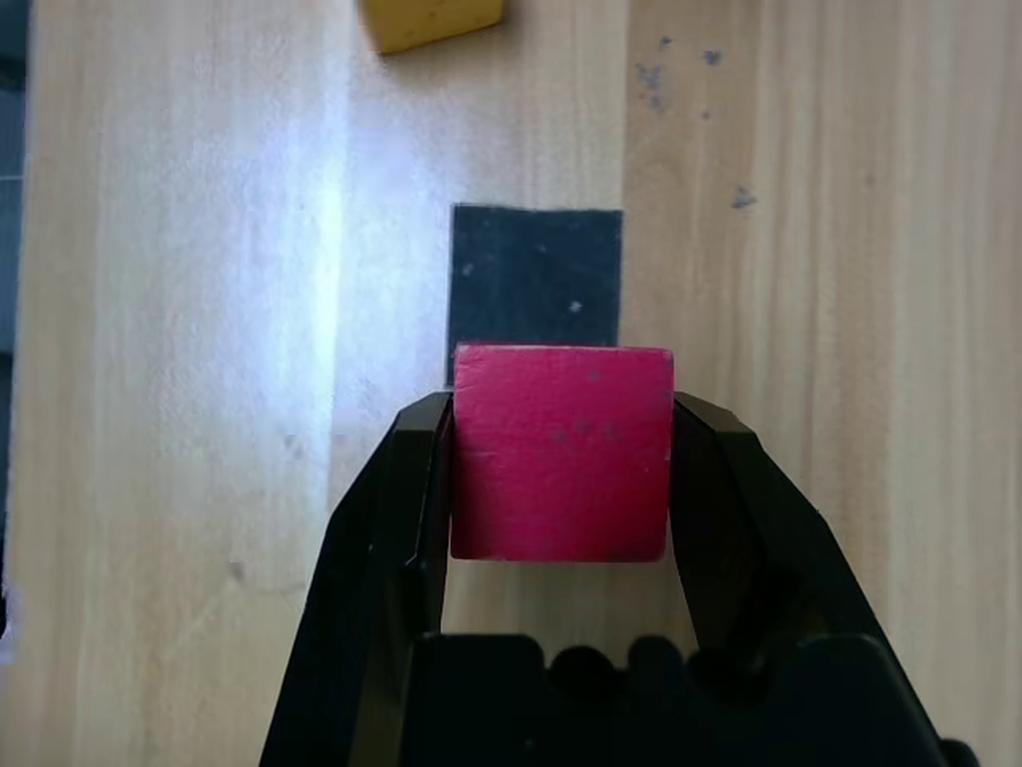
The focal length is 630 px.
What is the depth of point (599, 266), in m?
0.182
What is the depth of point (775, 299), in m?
0.182
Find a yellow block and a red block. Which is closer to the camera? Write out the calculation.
Yellow block: at (406, 32), depth ≈ 17.5 cm
Red block: at (562, 427), depth ≈ 11.7 cm
Depths: 11.7 < 17.5
Closer: red block
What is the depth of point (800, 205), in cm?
18.2
